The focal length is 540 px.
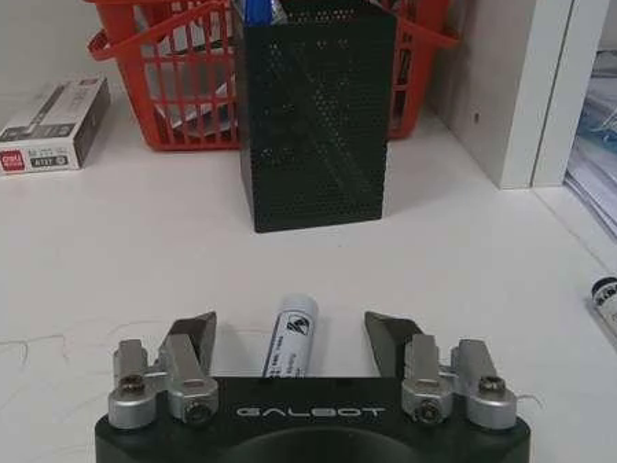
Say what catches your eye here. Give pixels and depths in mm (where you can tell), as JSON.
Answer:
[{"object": "pen", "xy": [287, 334], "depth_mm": 215}, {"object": "black mesh holder", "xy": [315, 110]}]

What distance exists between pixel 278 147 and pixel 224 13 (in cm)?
9.9

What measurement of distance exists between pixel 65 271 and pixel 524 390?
21.4 cm

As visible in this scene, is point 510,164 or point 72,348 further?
point 510,164

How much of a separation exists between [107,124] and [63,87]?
60 mm

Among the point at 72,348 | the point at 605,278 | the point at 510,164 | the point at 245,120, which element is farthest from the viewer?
the point at 510,164

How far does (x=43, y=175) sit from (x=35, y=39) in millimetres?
199

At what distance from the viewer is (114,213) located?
0.312 m

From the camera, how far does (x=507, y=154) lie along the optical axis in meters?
0.321

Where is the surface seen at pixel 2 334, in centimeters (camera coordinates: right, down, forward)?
(-13.4, 4.5, 22.7)

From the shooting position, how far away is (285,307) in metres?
0.230

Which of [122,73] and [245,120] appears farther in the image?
[122,73]

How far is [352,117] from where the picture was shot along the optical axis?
267 mm

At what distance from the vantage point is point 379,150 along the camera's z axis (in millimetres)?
281

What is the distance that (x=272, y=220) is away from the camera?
11.40 inches

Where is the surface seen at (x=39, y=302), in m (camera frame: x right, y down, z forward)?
(-0.127, 0.034, 0.245)

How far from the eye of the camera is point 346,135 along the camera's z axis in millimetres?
272

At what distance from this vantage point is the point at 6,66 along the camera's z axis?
485mm
